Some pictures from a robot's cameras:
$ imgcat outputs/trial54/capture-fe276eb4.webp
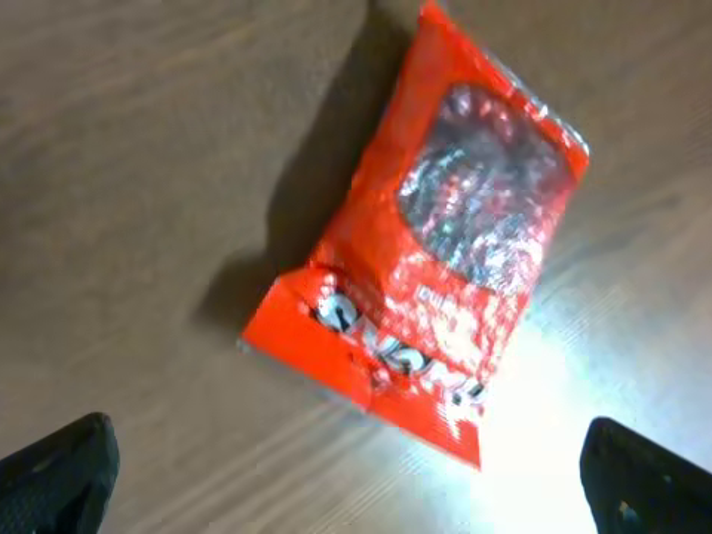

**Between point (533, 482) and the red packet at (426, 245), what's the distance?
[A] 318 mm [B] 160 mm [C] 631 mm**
B

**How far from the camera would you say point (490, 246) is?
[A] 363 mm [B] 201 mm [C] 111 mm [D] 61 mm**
B

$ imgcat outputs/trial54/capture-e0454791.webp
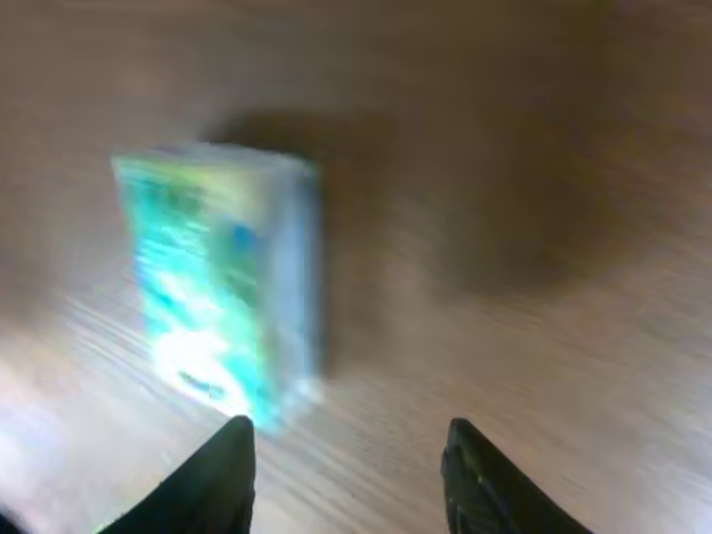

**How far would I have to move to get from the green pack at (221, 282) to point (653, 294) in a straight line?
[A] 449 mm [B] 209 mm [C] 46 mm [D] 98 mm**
D

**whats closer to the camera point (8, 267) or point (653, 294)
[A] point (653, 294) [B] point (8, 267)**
A

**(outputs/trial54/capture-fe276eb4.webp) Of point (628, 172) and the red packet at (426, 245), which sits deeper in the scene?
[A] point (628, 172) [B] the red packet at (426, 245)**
A

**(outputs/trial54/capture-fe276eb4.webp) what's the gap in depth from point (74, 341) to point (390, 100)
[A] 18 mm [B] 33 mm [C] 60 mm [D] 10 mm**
B

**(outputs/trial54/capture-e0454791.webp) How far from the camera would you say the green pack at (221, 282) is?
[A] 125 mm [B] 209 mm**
A

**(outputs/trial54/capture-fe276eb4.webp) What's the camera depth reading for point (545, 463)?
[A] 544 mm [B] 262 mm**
B

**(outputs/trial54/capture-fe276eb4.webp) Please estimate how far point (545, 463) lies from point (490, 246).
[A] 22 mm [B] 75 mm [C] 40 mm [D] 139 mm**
D

